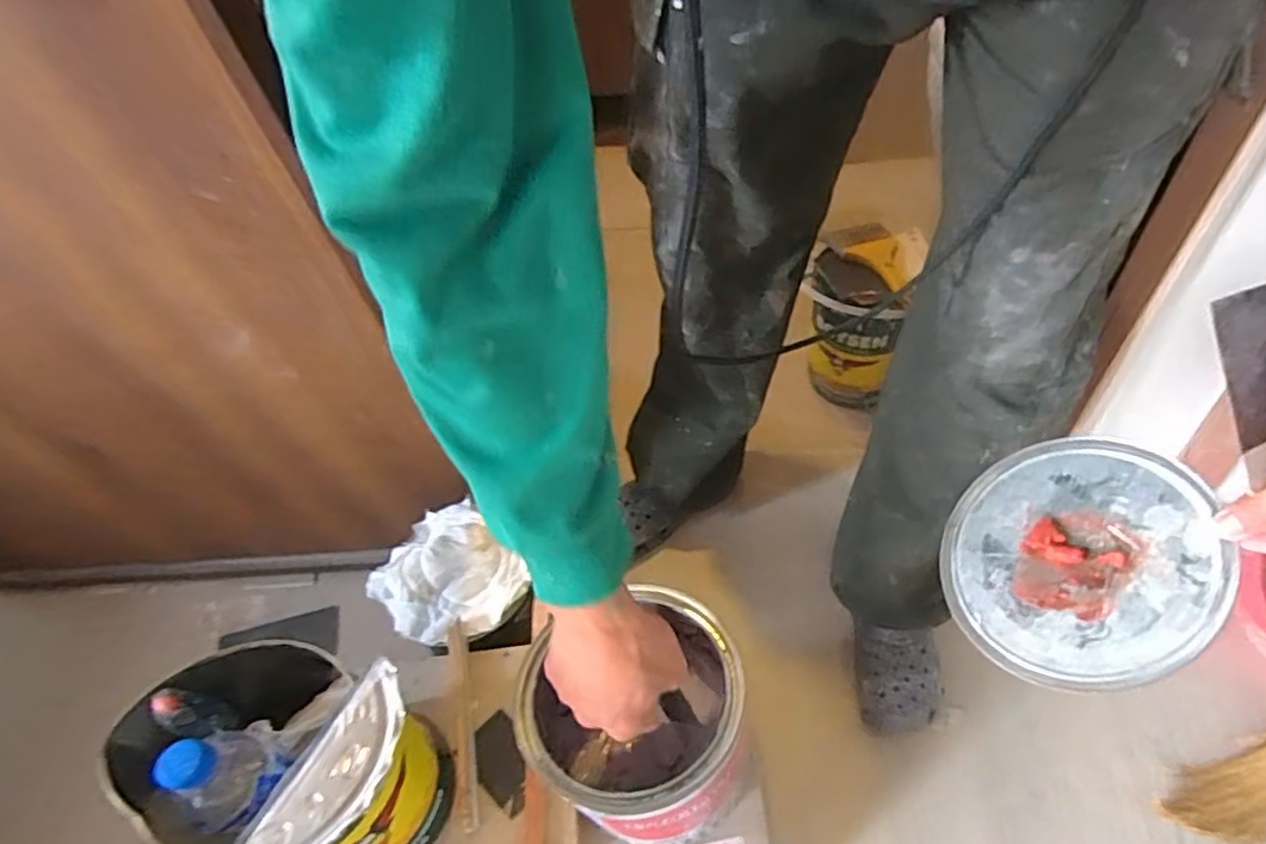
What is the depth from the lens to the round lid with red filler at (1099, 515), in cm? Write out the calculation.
Edge pixels: (939, 562), (1239, 562)
True size parallel to the image plane ≈ 18.1 cm
Size in pixels = 1239 − 939 = 300 px
Focal length ≈ 700 px
Depth = focal length × true size ÷ size in pixels = 700 × 18.1 ÷ 300 = 42.2 cm
